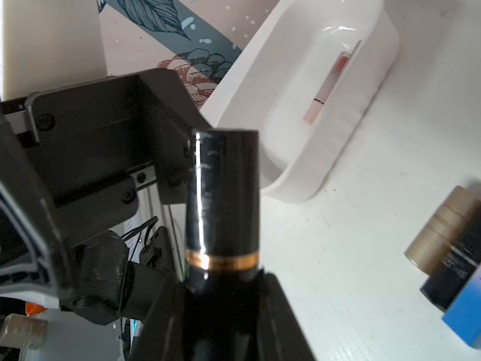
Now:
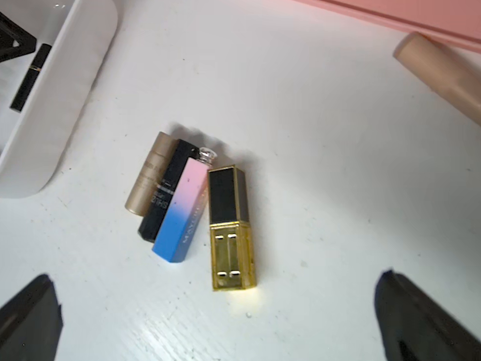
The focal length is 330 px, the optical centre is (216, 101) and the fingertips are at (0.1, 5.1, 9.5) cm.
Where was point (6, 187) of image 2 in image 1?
[281, 192]
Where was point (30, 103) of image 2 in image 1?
[313, 129]
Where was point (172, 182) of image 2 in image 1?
[475, 251]
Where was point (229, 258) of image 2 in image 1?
out of view
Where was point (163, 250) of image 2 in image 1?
[458, 327]
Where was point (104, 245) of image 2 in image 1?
[367, 280]
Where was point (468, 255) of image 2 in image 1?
out of view
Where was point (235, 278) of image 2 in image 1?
out of view
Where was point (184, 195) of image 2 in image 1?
out of view
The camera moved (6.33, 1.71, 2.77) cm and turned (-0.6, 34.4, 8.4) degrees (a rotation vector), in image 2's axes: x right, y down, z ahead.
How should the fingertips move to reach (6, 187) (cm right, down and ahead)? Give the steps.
Match in image 1: (281, 192)
Lens distortion: small
Without the rotation = (281, 192) rotated by (0.6, -34.4, -8.4) degrees = (89, 198)
Shift in x = 89 - 6 = 83 px
Pixels from centre = 89 - 216 = -127 px
Depth = (focal length * move right - pixels from centre * move ahead) / shift = (330 * 6.33 - (-127) * 2.77) / 83 = (2088.9 - (-351.79)) / 83 = 2440.69 / 83 = 29.4 cm
Right of the camera ≈ -18.8 cm
Down from the camera ≈ 7.1 cm
Offset = (right, down, depth) - fingertips = (-18.8, 7.1, 29.4) - (0.1, 5.1, 9.5) = (-18.9, 2.0, 19.9) cm
Would the fingertips close on that exact spot? no
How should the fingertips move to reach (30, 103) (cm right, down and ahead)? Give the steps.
Match in image 1: (313, 129)
Lens distortion: small
Without the rotation = (313, 129) rotated by (0.6, -34.4, -8.4) degrees = (112, 126)
Shift in x = 112 - 30 = 82 px
Pixels from centre = 112 - 216 = -104 px
Depth = (focal length * move right - pixels from centre * move ahead) / shift = (330 * 6.33 - (-104) * 2.77) / 82 = (2088.9 - (-288.08)) / 82 = 2376.98 / 82 = 29.0 cm
Right of the camera = (x - centre x) * depth / focal length = (30 - 216) * 29.0 / 330 = -16.3 cm
Down from the camera = (y - centre y) * depth / focal length = (103 - 101) * 29.0 / 330 = 0.2 cm
Offset = (right, down, depth) - fingertips = (-16.3, 0.2, 29.0) - (0.1, 5.1, 9.5) = (-16.4, -4.9, 19.5) cm
Would the fingertips close on that exact spot? no
